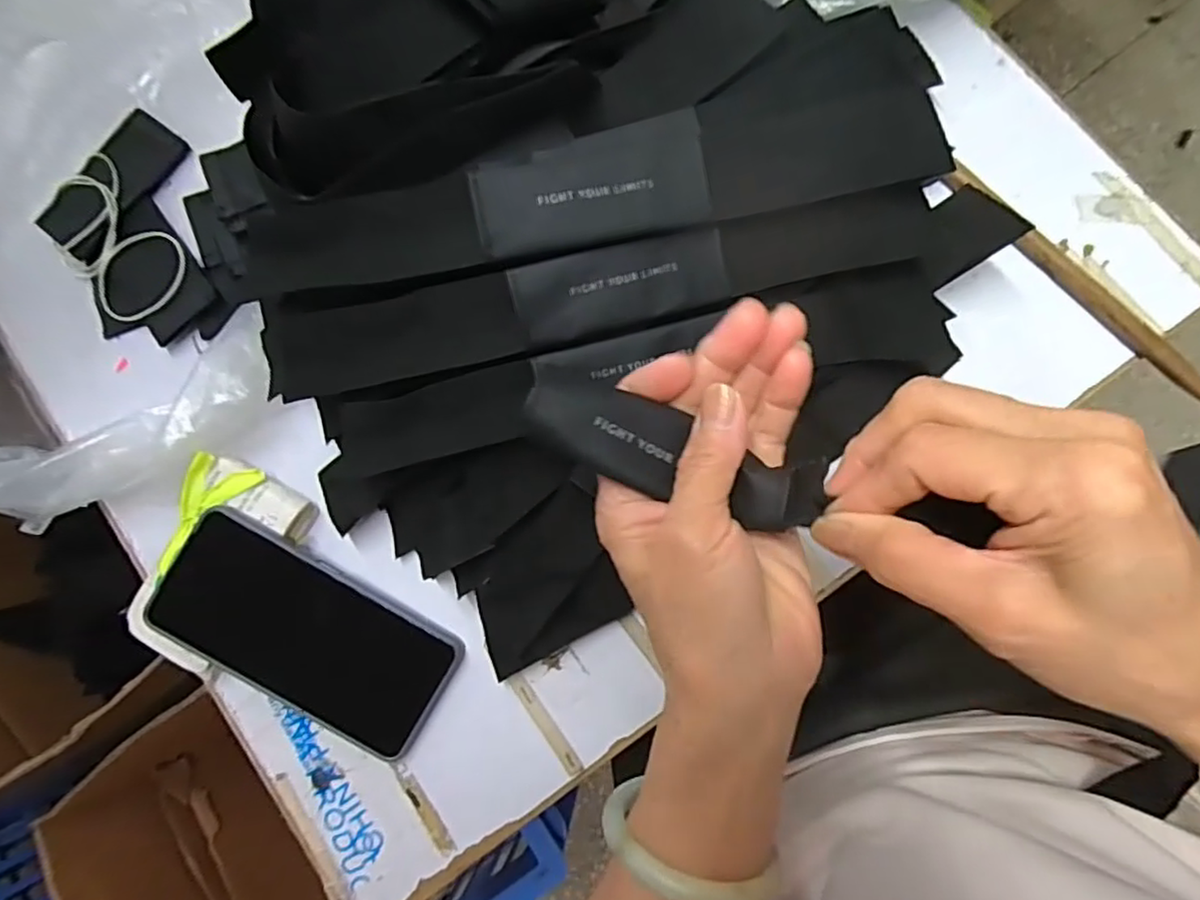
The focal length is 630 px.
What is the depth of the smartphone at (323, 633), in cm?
36.1
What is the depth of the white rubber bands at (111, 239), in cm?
41.2
